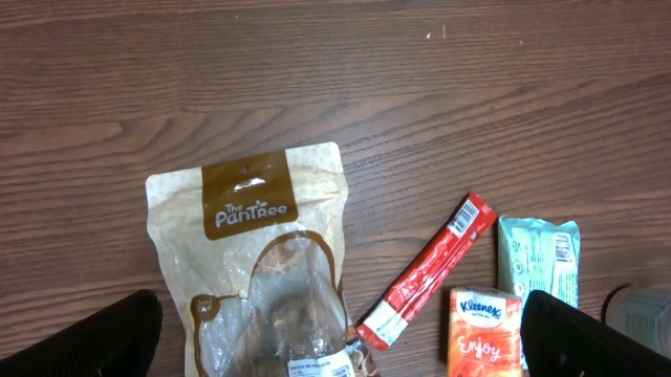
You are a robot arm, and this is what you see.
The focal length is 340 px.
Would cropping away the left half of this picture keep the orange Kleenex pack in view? yes
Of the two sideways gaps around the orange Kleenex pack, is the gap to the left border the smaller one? no
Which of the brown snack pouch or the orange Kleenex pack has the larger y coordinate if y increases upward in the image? the brown snack pouch
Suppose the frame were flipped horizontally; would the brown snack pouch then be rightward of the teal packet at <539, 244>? yes
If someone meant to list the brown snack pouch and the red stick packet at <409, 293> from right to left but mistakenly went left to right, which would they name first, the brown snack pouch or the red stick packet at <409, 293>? the brown snack pouch
